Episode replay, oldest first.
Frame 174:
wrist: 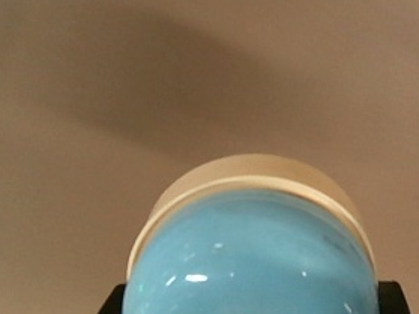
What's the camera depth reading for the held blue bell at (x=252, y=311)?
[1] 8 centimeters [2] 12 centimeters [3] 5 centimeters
2
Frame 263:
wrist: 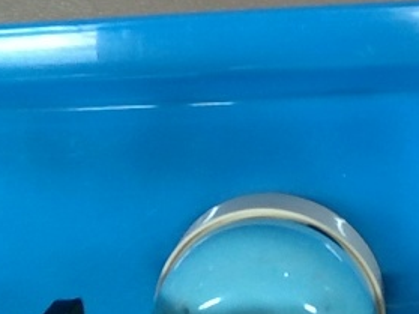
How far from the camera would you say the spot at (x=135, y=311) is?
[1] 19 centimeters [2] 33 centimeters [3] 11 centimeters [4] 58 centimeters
1
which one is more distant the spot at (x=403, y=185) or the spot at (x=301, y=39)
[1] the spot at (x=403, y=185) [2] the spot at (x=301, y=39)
1
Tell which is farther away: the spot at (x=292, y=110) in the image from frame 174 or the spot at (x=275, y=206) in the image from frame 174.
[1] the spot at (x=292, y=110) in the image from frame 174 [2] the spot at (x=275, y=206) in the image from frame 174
1
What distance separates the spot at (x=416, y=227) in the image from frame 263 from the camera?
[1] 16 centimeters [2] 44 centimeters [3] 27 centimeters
1
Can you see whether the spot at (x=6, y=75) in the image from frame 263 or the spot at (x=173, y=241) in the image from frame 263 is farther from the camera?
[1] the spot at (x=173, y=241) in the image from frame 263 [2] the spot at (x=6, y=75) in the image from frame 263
1
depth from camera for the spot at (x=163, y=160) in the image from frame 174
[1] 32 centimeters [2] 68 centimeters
1
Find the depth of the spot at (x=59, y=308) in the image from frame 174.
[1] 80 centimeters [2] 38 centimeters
2
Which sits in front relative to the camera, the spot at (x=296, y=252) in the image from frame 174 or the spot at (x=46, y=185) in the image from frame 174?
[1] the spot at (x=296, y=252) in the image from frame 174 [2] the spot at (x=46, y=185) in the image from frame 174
1
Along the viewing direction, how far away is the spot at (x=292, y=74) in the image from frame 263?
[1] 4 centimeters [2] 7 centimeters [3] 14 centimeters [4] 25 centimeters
3
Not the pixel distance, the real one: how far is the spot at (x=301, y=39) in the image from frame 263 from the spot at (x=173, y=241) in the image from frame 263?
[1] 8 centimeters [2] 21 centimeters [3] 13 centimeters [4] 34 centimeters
1
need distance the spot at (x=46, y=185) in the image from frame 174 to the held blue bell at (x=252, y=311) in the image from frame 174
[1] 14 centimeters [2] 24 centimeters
2
